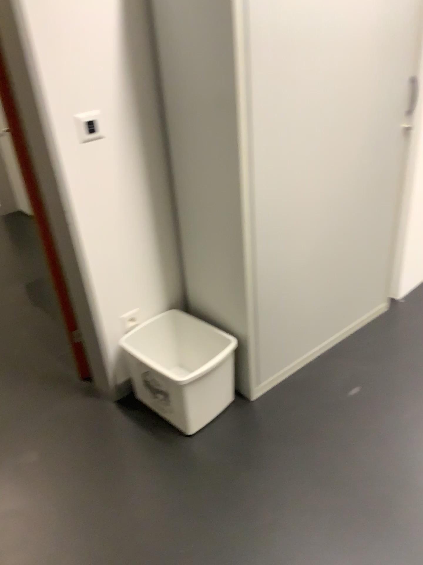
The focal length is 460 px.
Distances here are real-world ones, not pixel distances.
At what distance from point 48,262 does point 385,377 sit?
4.97ft

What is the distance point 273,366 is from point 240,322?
1.27ft

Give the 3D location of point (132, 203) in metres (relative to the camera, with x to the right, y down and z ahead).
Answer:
(-0.31, -0.29, 1.84)

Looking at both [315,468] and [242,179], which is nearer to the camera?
[242,179]

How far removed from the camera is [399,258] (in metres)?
2.44

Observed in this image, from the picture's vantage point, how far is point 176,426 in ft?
6.02

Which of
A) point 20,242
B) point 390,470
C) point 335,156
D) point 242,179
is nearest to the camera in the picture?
point 242,179

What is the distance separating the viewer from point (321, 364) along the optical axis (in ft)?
7.10

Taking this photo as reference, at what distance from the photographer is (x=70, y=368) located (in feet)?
7.39

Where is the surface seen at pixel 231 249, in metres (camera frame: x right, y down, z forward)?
(0.07, -0.10, 1.66)

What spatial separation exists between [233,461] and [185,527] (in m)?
0.30

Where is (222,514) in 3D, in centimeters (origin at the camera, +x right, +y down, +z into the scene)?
(4, 79, 155)

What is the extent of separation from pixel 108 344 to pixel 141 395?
0.84ft

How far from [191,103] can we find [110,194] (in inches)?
18.3

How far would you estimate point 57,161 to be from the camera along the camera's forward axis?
155cm

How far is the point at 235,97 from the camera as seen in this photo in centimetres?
141

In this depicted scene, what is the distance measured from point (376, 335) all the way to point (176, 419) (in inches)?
44.1

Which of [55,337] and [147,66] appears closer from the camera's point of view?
[147,66]

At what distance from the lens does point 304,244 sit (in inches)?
75.1

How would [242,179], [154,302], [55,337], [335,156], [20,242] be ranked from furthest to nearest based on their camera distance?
[20,242], [55,337], [154,302], [335,156], [242,179]

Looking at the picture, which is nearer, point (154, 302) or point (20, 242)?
point (154, 302)

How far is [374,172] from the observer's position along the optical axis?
6.83ft

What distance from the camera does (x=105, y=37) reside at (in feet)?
5.07
